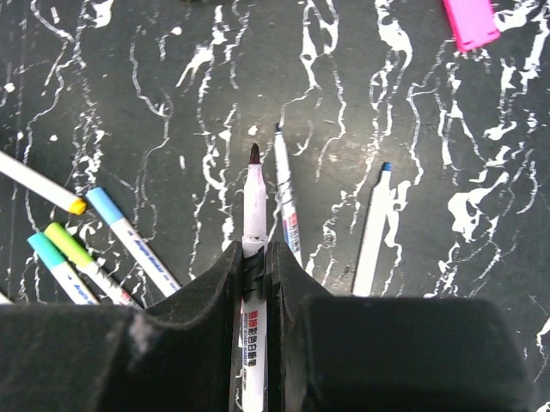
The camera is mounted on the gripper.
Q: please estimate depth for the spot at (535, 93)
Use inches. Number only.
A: 9.6
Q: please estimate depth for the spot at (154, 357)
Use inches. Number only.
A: 1.4
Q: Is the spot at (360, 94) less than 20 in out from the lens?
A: Yes
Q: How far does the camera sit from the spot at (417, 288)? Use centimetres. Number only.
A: 26.8
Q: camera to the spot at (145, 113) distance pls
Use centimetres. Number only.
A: 25.4
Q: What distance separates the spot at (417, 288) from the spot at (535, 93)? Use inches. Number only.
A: 6.6
